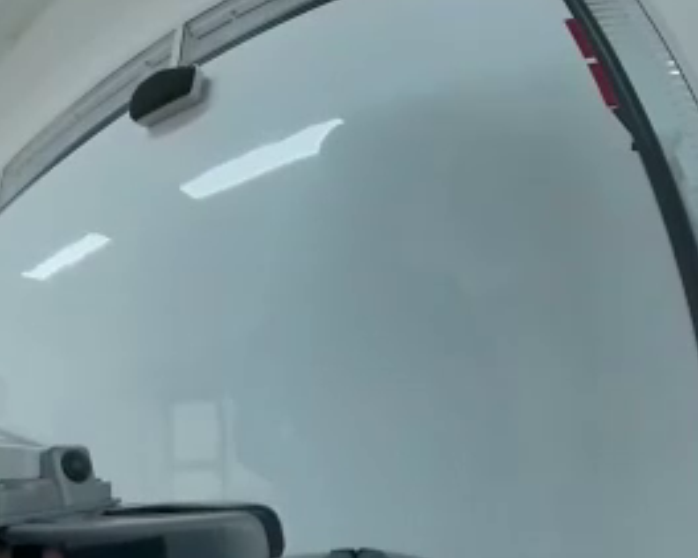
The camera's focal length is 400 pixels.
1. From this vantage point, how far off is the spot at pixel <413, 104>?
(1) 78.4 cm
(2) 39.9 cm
(2) 39.9 cm
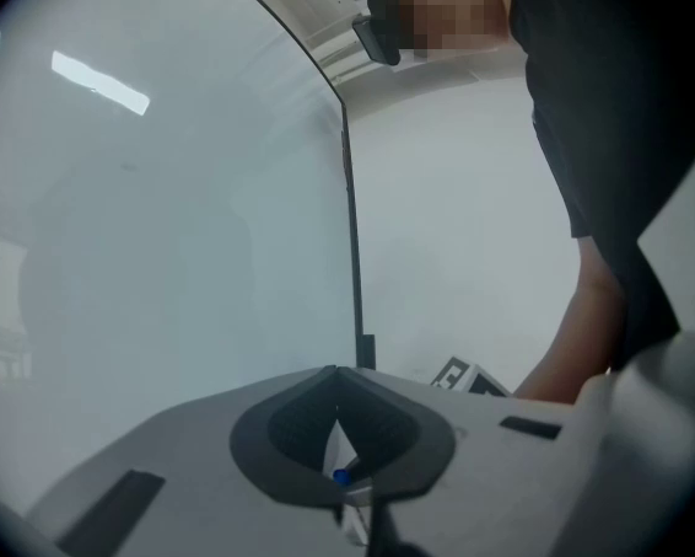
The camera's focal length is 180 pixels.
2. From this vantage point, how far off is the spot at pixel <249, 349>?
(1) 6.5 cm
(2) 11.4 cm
(2) 11.4 cm
